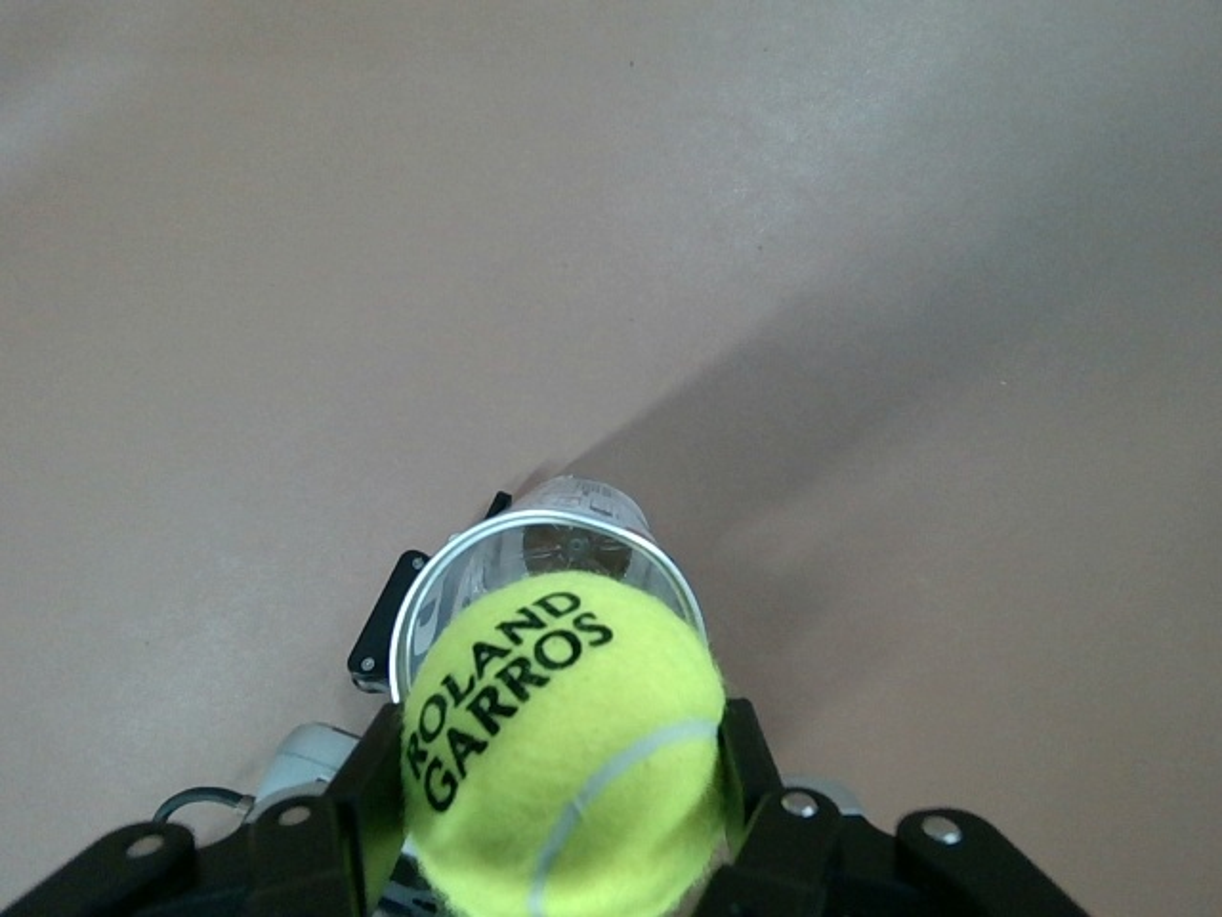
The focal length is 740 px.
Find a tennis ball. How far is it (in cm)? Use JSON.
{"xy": [562, 711], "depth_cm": 11.9}
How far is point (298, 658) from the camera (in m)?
0.382
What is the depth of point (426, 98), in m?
0.358
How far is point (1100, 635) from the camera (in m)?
0.381
